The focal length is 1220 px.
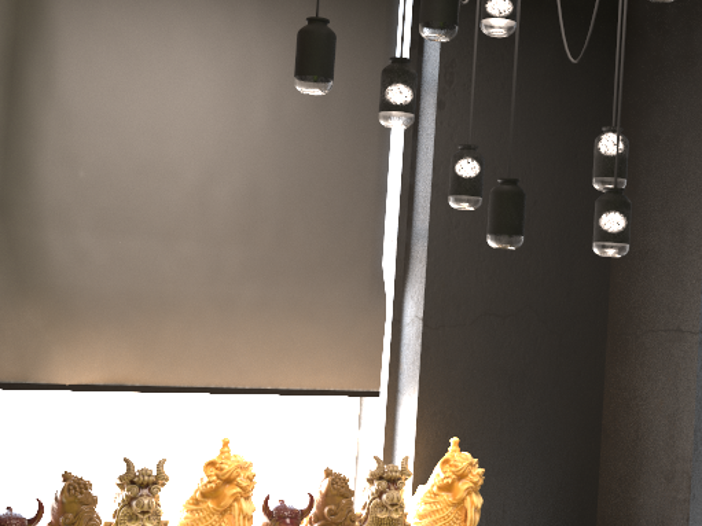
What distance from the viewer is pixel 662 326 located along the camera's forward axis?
19.2ft

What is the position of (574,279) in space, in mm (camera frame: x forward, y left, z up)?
(6136, -1143, -84)

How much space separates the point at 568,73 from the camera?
20.1 ft

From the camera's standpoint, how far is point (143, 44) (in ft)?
17.6

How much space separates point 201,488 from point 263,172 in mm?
1543

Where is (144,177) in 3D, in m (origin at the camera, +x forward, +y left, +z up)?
(5.36, 0.89, 0.37)

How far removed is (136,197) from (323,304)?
1.01 m

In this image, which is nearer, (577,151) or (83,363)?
(83,363)

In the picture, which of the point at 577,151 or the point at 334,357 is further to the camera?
the point at 577,151

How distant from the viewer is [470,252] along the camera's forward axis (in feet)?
19.2

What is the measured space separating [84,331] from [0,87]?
107 centimetres

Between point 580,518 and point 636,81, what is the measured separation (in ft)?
7.41

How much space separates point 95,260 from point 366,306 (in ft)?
4.31

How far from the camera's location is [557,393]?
608 cm

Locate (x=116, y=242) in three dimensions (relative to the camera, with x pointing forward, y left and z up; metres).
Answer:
(5.30, 1.00, 0.09)

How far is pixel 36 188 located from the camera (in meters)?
5.13

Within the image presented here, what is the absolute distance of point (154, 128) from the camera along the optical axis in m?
5.38

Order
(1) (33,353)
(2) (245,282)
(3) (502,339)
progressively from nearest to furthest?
(1) (33,353), (2) (245,282), (3) (502,339)

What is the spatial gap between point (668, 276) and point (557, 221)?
0.63 metres

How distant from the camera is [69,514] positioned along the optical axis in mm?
4546

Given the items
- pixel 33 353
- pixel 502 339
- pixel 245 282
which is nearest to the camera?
pixel 33 353

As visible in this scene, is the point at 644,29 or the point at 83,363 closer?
the point at 83,363

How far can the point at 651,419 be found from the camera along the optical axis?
5.87 m
